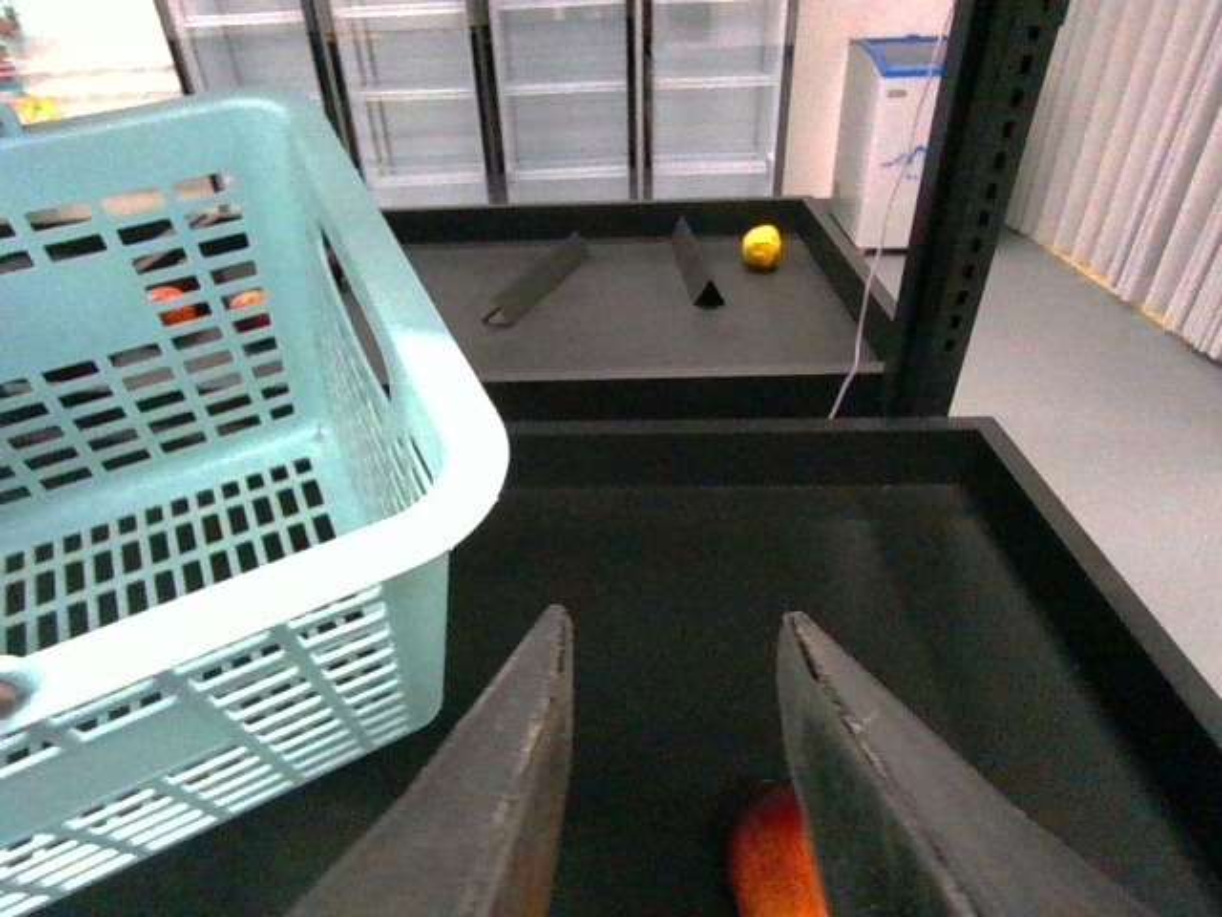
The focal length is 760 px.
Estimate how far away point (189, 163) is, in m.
0.32
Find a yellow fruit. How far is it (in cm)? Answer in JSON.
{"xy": [760, 243], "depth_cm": 128.7}
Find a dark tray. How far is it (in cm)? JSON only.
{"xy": [919, 539], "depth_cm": 71.6}
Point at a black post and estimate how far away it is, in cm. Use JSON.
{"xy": [1003, 39], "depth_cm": 58.9}
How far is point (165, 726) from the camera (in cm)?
20.0
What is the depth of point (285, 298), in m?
0.37
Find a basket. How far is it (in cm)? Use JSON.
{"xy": [231, 516], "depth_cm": 41.6}
